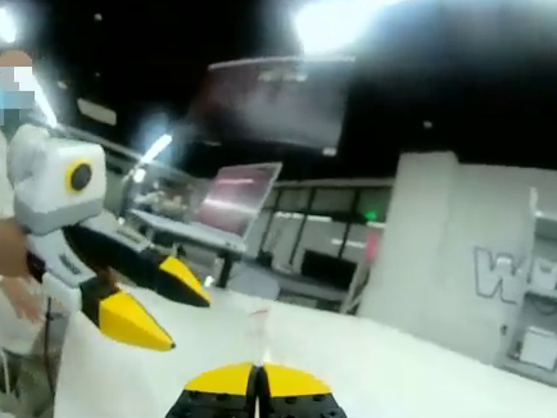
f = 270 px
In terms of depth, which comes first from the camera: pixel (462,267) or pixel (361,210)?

Pixel (462,267).

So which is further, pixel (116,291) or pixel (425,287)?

Pixel (425,287).

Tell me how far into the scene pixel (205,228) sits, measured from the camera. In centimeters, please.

85 cm.

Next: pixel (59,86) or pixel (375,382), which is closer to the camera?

Pixel (375,382).

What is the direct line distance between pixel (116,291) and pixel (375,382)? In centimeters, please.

38 cm.

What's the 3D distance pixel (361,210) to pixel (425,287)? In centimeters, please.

181 cm.

